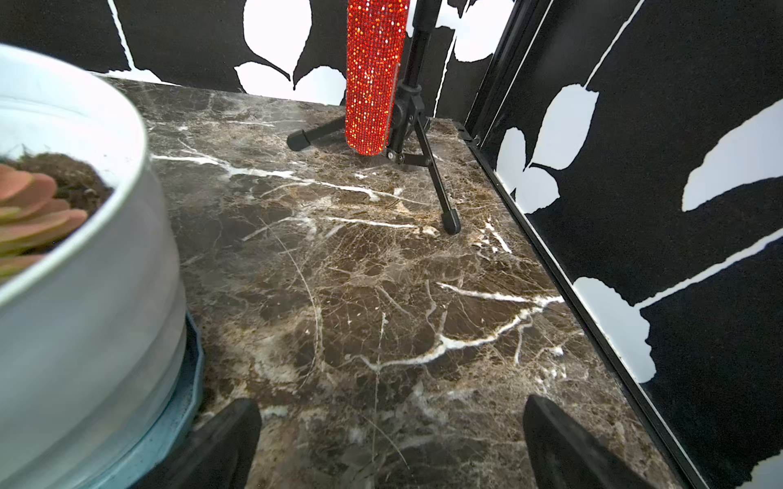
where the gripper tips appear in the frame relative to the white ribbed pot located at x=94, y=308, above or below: below
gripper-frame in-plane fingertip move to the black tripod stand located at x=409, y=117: 1.8 cm right and 7.8 cm up
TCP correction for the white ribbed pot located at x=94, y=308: 7.0 cm left and 4.8 cm up
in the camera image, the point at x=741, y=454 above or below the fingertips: below
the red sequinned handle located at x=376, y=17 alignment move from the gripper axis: 0.8 cm left and 13.2 cm up
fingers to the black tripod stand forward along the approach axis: 22.0 cm
